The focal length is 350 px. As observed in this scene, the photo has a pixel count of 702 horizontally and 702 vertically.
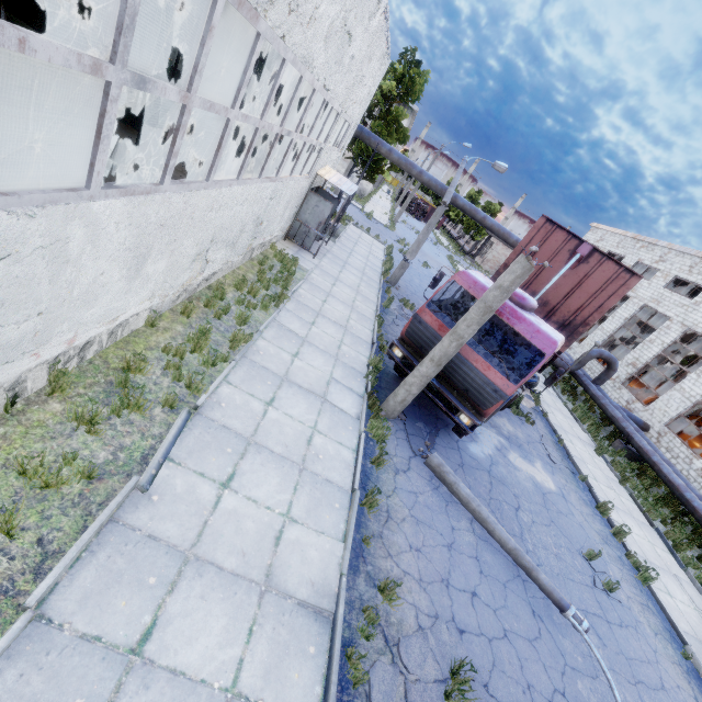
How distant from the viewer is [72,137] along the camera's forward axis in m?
11.1

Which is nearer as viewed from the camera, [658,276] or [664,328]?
[664,328]

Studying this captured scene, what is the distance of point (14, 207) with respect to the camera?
3004mm

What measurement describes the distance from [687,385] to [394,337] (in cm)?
1963

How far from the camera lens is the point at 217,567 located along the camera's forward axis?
4234 mm

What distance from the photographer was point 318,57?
24.3 ft

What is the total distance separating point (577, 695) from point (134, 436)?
312 inches

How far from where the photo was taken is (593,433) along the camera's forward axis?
1703cm

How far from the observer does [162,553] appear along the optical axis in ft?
13.3

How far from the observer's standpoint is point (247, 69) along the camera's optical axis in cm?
521

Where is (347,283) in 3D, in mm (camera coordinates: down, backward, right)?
(-2880, -14984, -164)

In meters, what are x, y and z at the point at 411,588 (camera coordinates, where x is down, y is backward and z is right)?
(3.68, -5.45, 0.94)

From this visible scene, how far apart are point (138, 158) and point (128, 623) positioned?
14529mm

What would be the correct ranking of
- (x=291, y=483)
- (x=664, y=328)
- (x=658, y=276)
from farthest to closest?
(x=658, y=276) → (x=664, y=328) → (x=291, y=483)

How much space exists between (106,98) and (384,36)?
12.3m

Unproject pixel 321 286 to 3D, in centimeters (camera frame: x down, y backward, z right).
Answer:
(-240, -1312, -109)

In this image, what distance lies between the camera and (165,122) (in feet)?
50.4

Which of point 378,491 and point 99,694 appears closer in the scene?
point 99,694

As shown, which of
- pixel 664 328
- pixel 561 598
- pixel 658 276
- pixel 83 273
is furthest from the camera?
pixel 658 276

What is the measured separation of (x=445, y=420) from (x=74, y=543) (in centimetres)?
871

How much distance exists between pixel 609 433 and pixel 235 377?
19.6 metres

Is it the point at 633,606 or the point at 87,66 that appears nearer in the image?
the point at 87,66

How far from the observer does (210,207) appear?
6.53 meters
